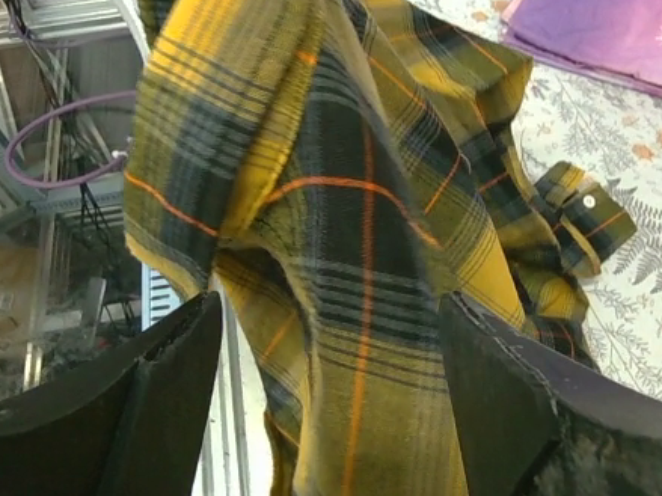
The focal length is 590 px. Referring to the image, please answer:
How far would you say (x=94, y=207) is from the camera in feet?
2.076

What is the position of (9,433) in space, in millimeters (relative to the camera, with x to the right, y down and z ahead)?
(-29, 17, 55)

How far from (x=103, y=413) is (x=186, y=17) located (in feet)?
0.335

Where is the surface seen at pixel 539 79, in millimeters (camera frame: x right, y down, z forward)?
(253, -206, 705)

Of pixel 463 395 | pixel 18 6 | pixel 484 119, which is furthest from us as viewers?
pixel 18 6

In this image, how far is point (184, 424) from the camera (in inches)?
4.46

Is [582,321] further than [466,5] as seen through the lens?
No

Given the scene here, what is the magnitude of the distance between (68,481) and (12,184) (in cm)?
67.7

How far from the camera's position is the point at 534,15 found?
2.403ft

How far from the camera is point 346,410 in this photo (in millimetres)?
154

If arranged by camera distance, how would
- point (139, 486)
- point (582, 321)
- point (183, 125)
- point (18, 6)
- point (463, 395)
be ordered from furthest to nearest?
point (18, 6) → point (582, 321) → point (183, 125) → point (463, 395) → point (139, 486)

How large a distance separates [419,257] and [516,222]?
1.066ft

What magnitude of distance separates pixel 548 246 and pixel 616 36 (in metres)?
0.386

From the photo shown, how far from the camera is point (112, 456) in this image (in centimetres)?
7.9

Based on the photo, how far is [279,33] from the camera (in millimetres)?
147

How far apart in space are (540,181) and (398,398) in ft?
1.674

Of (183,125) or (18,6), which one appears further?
(18,6)

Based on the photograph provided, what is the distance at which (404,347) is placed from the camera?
15.2cm

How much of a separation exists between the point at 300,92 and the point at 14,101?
69.3cm

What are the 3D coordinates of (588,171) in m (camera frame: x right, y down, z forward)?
(0.282, -0.084, 0.638)

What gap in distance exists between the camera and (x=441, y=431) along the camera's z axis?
15.3 cm

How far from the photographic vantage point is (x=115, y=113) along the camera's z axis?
700mm

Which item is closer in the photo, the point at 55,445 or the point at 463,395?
the point at 55,445
